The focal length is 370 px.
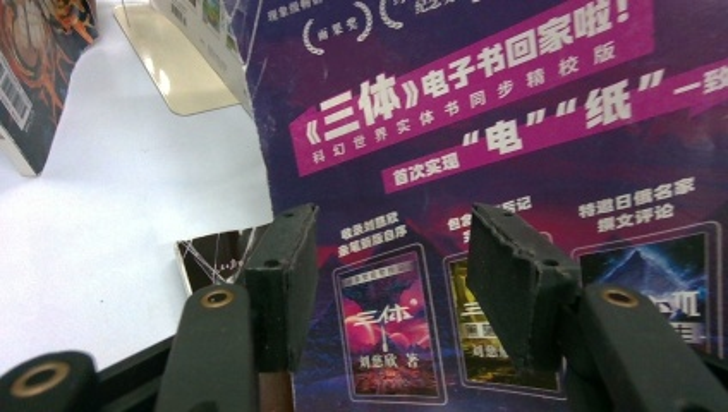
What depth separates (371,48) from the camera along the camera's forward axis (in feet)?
0.469

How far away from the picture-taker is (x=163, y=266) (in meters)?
0.192

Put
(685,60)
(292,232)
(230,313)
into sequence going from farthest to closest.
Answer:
(685,60) > (292,232) > (230,313)

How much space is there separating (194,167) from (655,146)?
229 millimetres

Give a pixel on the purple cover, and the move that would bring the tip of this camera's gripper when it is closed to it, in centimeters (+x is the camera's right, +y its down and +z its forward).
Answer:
(515, 110), offset (4.4, -4.1, 1.7)

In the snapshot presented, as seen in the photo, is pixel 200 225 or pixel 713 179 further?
pixel 200 225

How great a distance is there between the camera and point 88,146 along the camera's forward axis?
0.720ft

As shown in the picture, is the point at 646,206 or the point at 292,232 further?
the point at 646,206

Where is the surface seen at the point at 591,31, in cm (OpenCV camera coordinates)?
(7.3, -5.6, 11.8)

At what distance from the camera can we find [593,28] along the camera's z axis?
0.118 m

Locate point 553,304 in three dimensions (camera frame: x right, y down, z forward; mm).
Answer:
(37, 19, 71)

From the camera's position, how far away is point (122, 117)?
238 mm

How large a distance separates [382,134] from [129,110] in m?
0.190

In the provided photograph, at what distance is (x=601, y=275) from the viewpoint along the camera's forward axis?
13.0 cm

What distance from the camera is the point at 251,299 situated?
0.230 ft

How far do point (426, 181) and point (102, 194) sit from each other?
180 millimetres

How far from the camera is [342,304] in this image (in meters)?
0.163

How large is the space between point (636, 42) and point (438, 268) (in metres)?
0.099
